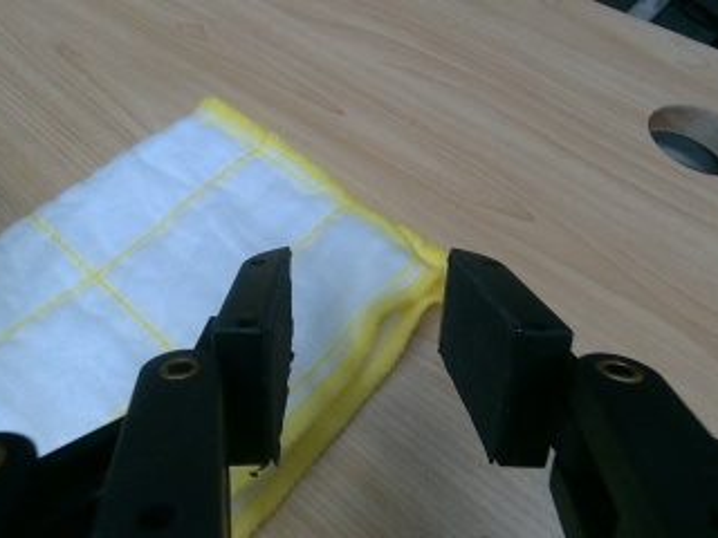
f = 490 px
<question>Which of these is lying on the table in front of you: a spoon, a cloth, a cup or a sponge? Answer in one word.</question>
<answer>Cloth</answer>
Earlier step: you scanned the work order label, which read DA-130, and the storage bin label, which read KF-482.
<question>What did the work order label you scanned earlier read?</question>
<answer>DA-130</answer>
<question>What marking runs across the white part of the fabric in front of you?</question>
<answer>Yellow crossing lines</answer>
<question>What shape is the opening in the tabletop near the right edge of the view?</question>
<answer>Round</answer>
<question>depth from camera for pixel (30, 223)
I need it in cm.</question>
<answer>~17.4 cm.</answer>
